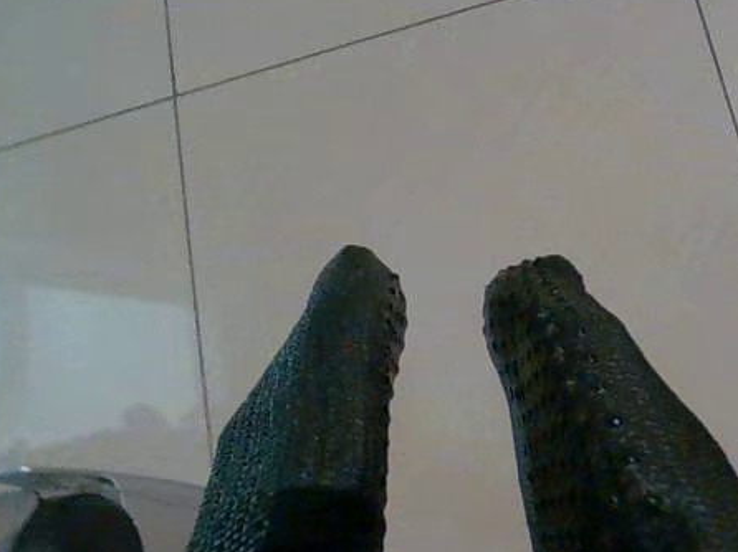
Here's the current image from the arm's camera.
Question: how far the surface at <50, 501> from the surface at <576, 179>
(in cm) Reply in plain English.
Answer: Roughly 50.9cm.

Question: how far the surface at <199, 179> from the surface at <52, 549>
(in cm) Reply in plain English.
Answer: Roughly 51.1cm.

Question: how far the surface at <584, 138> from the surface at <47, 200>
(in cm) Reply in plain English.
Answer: Roughly 65.5cm.

